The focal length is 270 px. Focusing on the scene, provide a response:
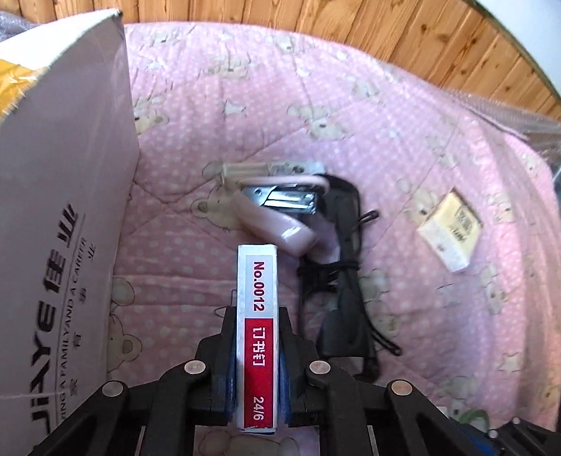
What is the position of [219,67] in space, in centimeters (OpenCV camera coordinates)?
(-6.7, -18.9, 27.0)

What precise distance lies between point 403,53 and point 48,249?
56.6 cm

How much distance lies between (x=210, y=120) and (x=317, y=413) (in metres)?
0.229

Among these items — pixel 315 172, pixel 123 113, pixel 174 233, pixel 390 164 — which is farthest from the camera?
pixel 390 164

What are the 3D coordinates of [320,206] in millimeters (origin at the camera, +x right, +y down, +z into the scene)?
(26, -14, 174)

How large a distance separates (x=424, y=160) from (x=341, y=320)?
0.236 m

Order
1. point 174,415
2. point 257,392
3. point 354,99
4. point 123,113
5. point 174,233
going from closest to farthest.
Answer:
point 174,415, point 257,392, point 123,113, point 174,233, point 354,99

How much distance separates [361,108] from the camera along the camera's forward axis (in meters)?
0.295

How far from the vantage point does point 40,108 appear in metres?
0.051

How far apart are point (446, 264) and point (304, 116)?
0.195m

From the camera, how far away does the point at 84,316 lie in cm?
9.4

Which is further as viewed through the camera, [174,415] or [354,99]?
[354,99]

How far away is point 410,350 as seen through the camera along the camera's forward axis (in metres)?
0.167

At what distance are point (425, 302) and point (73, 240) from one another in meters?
0.233

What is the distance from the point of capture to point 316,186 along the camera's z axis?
166mm

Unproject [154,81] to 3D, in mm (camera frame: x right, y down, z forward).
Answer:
(-131, -162, 237)

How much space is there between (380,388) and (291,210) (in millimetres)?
114

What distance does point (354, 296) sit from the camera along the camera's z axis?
149mm

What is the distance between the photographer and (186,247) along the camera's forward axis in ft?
0.537

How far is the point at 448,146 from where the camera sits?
0.323 m

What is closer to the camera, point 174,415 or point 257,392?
point 174,415

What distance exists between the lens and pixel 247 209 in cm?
16.8
